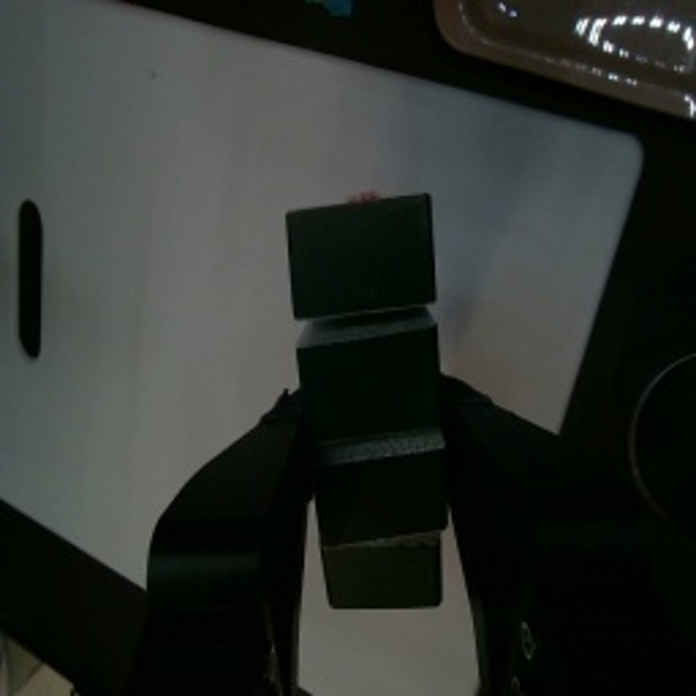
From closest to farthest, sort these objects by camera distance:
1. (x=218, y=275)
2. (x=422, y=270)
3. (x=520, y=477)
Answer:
(x=520, y=477), (x=422, y=270), (x=218, y=275)

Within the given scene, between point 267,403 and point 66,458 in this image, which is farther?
point 66,458

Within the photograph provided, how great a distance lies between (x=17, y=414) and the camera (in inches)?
13.20

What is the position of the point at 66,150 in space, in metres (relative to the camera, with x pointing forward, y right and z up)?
(0.284, -0.192, 0.100)

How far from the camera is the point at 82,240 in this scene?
11.44 inches

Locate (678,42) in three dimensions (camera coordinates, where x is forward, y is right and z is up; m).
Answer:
(0.172, 0.134, 0.094)

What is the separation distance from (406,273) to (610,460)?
6.28 inches

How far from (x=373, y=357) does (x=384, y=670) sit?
0.716ft

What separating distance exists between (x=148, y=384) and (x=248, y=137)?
14.4 cm

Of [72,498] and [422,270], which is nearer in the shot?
[422,270]

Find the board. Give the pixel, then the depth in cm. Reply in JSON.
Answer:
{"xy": [164, 248], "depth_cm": 26.9}

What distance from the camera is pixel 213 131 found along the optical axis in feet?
0.81

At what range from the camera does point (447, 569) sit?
0.786ft

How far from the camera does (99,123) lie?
272 millimetres

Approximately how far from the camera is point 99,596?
0.33 metres

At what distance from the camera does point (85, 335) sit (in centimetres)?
30.2

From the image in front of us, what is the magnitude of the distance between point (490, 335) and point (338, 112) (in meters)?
0.12

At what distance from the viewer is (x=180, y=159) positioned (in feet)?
0.84
